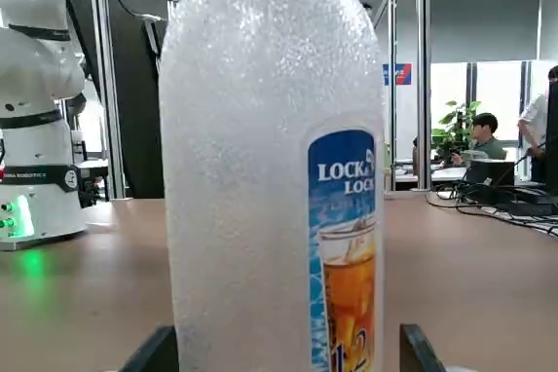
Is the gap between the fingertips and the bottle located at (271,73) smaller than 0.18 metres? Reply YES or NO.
YES

